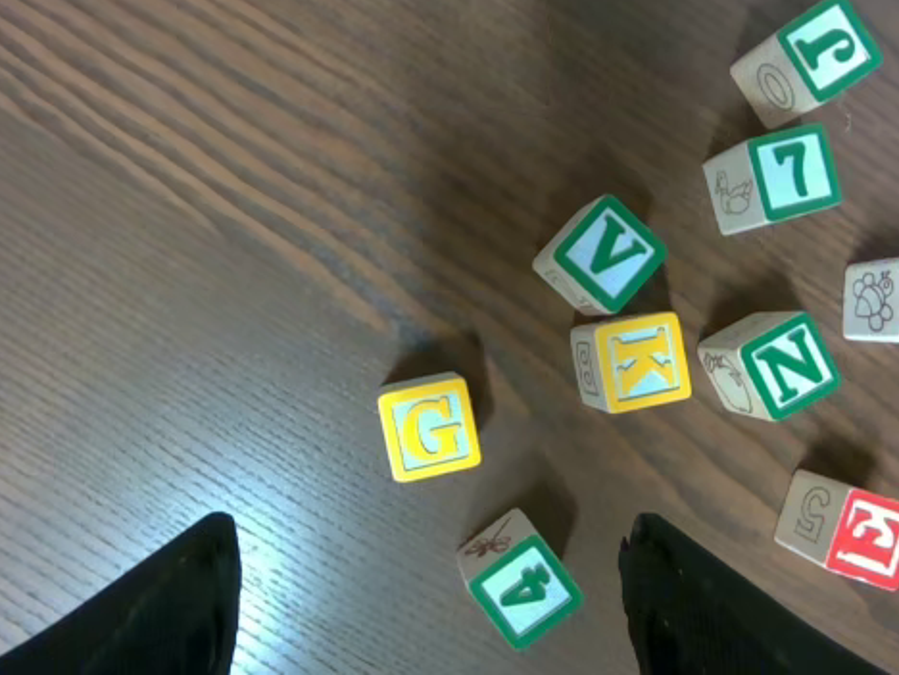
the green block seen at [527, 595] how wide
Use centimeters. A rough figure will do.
About 3 cm.
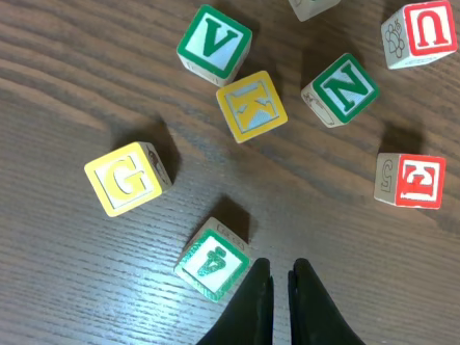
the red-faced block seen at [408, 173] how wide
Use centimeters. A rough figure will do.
About 4 cm.
